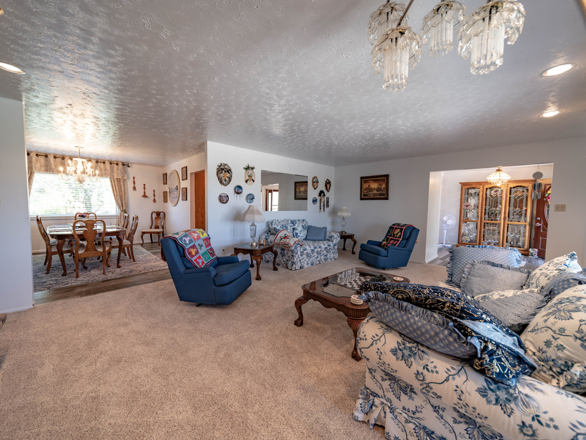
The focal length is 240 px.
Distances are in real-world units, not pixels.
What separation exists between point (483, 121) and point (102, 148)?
6.90m

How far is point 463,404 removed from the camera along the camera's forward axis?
40.0 inches

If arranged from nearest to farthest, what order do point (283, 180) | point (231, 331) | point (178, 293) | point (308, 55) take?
point (308, 55) < point (231, 331) < point (178, 293) < point (283, 180)

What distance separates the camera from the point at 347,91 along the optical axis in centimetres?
246

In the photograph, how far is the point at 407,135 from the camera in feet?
12.8

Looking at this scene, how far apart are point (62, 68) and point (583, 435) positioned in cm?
388

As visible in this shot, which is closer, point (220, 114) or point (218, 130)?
point (220, 114)

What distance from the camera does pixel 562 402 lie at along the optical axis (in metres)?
0.86

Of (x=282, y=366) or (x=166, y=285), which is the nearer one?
(x=282, y=366)

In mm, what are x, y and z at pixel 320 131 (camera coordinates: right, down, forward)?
(433, -1394, 3803)

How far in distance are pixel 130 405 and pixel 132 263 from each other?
408cm

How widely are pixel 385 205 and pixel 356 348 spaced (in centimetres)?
472

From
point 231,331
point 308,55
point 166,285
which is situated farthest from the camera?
point 166,285

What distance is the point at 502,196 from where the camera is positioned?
6.60 m

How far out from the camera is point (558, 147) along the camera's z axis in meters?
3.88

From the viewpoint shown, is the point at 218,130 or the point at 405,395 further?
the point at 218,130

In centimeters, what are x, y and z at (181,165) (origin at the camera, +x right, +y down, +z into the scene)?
(-293, -144, 639)

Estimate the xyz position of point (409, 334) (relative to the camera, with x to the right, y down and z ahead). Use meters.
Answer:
(0.57, 0.56, 1.18)

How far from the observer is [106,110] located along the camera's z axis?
306 cm

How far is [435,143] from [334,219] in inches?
139

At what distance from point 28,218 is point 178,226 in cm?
384

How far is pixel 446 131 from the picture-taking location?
367 centimetres

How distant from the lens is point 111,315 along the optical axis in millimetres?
2747
